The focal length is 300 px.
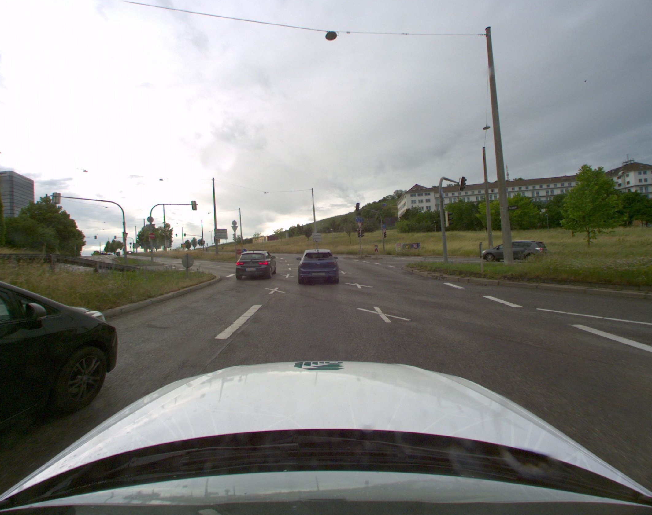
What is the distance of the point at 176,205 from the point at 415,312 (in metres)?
29.2

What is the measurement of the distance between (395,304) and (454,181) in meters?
16.0

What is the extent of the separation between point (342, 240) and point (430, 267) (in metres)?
56.7

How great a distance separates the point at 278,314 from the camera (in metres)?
7.31

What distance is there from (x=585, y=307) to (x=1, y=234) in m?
43.0

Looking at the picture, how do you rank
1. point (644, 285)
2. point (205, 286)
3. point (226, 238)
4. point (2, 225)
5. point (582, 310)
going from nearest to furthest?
point (582, 310)
point (644, 285)
point (205, 286)
point (2, 225)
point (226, 238)

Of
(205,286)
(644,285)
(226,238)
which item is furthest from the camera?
(226,238)

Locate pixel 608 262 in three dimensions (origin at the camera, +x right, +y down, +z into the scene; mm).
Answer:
(8912, 148, 9788)

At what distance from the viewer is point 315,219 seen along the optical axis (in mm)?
54140

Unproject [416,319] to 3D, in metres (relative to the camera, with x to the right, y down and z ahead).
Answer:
(1.91, 1.31, 6.48)

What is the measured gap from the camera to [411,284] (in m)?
11.8

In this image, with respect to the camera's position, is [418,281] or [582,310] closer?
[582,310]

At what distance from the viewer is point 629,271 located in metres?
9.15

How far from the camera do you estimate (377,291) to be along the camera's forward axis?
10.4 meters

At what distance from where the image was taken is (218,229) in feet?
142

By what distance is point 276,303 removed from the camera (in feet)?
27.8

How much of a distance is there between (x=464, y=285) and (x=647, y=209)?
3171 inches

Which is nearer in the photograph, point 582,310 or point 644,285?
point 582,310

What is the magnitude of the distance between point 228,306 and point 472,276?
940cm

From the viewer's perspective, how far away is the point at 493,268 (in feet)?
40.8

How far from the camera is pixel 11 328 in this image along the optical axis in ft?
6.90

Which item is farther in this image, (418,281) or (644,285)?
(418,281)

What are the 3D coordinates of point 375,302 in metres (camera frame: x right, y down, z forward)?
(1.35, 1.23, 8.38)
